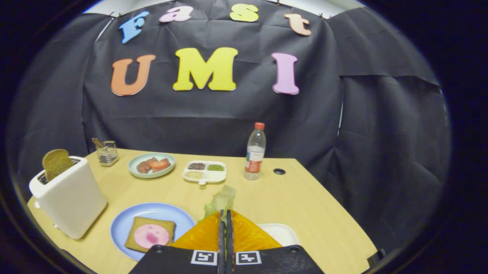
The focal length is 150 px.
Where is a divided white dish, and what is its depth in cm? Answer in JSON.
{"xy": [205, 171], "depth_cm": 55.7}
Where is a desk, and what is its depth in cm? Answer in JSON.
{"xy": [302, 199], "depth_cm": 43.9}
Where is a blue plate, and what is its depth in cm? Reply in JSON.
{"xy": [125, 224], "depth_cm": 23.5}
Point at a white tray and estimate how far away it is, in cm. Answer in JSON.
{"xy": [280, 232], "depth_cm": 27.9}
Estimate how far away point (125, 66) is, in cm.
62.3
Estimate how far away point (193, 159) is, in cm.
68.5
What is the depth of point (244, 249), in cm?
7.1
